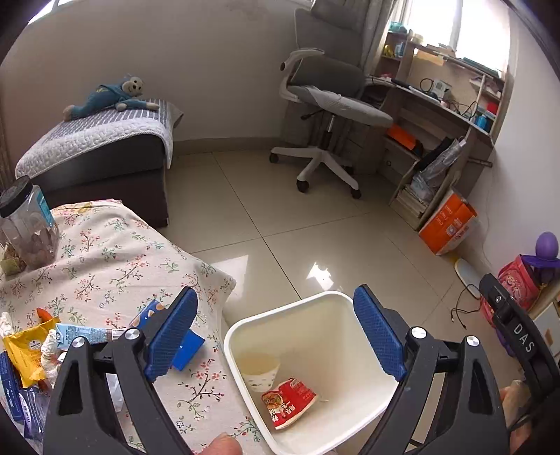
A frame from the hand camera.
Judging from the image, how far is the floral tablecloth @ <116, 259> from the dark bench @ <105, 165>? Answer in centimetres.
33.0 centimetres

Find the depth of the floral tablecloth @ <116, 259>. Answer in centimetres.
29.2 centimetres

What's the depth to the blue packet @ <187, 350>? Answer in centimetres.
21.4 centimetres

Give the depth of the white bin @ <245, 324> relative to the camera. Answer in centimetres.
27.2 centimetres

